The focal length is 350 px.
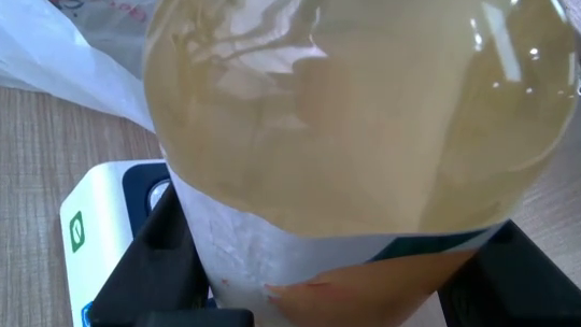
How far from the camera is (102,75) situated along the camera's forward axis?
0.605ft

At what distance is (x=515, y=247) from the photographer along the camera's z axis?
0.080 metres

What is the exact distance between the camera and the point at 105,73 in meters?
0.185

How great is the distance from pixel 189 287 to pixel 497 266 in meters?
0.064

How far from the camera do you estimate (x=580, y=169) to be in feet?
1.111

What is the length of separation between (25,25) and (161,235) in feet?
0.516

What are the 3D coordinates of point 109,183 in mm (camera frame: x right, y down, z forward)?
(-88, 10, 168)

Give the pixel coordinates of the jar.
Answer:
(357, 126)

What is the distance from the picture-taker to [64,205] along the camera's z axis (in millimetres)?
190

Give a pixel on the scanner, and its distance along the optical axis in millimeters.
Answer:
(98, 235), 162 millimeters

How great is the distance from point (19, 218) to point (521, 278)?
0.221m

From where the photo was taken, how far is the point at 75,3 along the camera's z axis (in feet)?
0.929

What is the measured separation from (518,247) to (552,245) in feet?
1.163

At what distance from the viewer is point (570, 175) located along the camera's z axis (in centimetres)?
34.5

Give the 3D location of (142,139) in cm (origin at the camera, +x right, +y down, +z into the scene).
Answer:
(-11.1, -1.8, 25.9)

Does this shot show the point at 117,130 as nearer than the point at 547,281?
No

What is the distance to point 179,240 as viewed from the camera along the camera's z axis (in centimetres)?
8.1

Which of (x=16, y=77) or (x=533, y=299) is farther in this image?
(x=16, y=77)

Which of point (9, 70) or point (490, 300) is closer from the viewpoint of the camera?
point (490, 300)
